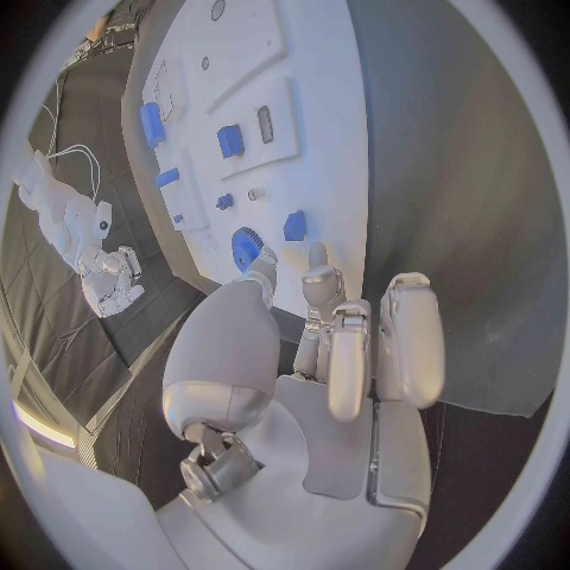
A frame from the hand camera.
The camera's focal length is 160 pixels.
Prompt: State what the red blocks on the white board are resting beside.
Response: The blocks are blue, not red.

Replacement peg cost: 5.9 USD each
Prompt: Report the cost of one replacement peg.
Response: One replacement peg costs 5.9 USD.

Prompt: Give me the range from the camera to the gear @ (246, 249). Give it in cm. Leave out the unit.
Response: 19.0

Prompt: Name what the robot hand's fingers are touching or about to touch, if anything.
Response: A blue gear

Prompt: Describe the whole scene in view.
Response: A light-coloured robotic hand reaches toward a white board fitted with several blue pieces, including a toothed wheel. Another white robotic arm and hand is at the left, in front of dark quilted fabric. A dark grey surface lies to the right of the board.

